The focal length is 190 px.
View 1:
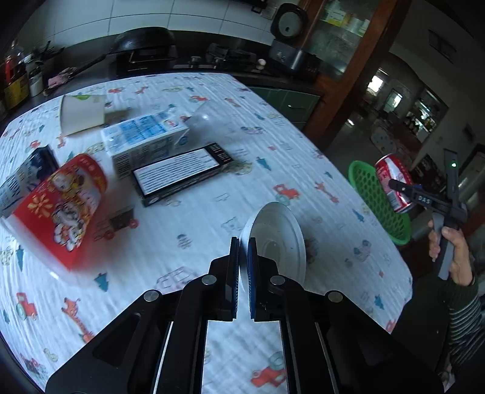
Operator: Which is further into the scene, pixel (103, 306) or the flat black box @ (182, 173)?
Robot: flat black box @ (182, 173)
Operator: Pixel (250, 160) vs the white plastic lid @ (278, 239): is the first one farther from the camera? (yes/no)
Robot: Yes.
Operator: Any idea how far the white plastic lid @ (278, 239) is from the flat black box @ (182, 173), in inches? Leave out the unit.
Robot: 5.0
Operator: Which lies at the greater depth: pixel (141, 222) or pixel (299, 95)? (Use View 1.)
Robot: pixel (299, 95)
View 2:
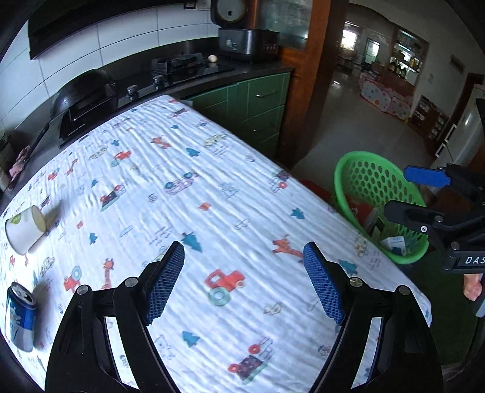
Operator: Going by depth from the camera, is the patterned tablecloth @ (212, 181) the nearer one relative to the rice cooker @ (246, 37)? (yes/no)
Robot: Yes.
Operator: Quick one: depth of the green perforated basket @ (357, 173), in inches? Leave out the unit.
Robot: 15.3
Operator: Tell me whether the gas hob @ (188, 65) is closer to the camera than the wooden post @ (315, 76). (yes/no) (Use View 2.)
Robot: Yes.
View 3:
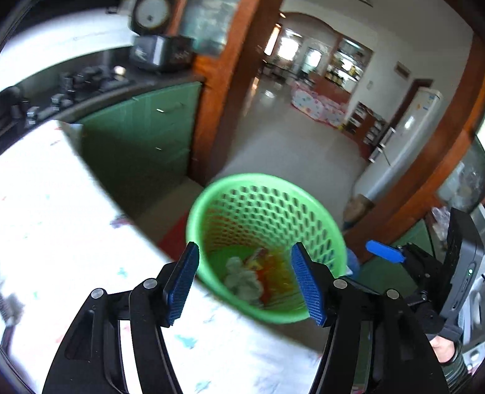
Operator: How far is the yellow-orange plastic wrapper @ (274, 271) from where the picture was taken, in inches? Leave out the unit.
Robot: 16.5
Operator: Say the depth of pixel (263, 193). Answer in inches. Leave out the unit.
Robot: 15.3
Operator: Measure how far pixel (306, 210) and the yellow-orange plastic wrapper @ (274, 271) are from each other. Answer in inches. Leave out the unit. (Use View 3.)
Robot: 6.2
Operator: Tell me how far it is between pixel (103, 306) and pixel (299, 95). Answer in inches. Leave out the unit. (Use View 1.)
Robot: 43.0
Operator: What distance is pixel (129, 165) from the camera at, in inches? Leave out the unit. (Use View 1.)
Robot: 7.4
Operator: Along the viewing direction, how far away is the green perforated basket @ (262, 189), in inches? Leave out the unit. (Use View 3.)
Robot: 15.0
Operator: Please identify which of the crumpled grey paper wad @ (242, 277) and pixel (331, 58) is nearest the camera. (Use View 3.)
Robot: crumpled grey paper wad @ (242, 277)
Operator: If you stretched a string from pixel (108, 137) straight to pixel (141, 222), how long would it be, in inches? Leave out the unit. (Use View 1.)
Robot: 4.4
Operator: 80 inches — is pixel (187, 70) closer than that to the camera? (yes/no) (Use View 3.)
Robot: Yes.
